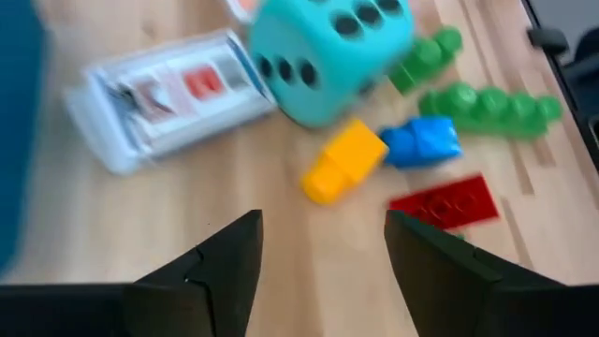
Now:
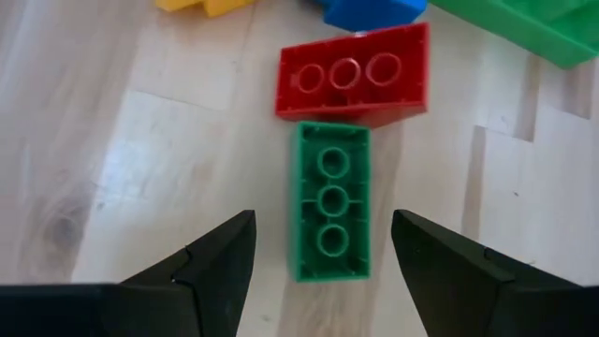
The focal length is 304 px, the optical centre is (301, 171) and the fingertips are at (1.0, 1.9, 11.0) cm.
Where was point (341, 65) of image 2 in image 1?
[437, 205]
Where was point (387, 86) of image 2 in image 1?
[470, 211]
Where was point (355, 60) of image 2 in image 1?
[443, 199]
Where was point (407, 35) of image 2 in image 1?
[473, 181]
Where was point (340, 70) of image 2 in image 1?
[436, 208]
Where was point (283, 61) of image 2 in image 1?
[392, 207]
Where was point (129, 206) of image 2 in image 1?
out of view
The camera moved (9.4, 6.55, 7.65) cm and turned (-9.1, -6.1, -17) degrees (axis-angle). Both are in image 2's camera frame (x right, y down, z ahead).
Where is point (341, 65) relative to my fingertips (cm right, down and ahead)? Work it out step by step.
In image 1: (437, 205)
Lens distortion: small
Without the rotation = (437, 205) rotated by (9.1, 6.1, 17) degrees = (465, 202)
Parallax in y = 202 - 65 = 137 px
Pixels from centre = 202 - 171 = 31 px
Depth = (focal length * move down - pixels from centre * move ahead) / parallax = (304 * 6.55 - 31 * 7.65) / 137 = (1991.2 - 237.15) / 137 = 1754.05 / 137 = 12.8 cm
Right of the camera = (x - centre x) * depth / focal length = (341 - 301) * 12.8 / 304 = 1.7 cm
Down from the camera = (y - centre y) * depth / focal length = (65 - 171) * 12.8 / 304 = -4.5 cm
Offset = (right, down, depth) - fingertips = (1.7, -4.5, 12.8) - (1.0, 1.9, 11.0) = (0.7, -6.4, 1.8) cm
Would the fingertips close on that exact spot? no
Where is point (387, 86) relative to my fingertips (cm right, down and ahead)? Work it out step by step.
In image 1: (470, 211)
Lens distortion: small
Without the rotation = (470, 211) rotated by (9.1, 6.1, 17) degrees = (497, 219)
Parallax in y = 219 - 86 = 133 px
Pixels from centre = 219 - 171 = 48 px
Depth = (focal length * move down - pixels from centre * move ahead) / parallax = (304 * 6.55 - 48 * 7.65) / 133 = (1991.2 - 367.2) / 133 = 1624 / 133 = 12.2 cm
Right of the camera = (x - centre x) * depth / focal length = (387 - 301) * 12.2 / 304 = 3.5 cm
Down from the camera = (y - centre y) * depth / focal length = (86 - 171) * 12.2 / 304 = -3.4 cm
Offset = (right, down, depth) - fingertips = (3.5, -3.4, 12.2) - (1.0, 1.9, 11.0) = (2.5, -5.3, 1.2) cm
Would the fingertips close on that exact spot? no
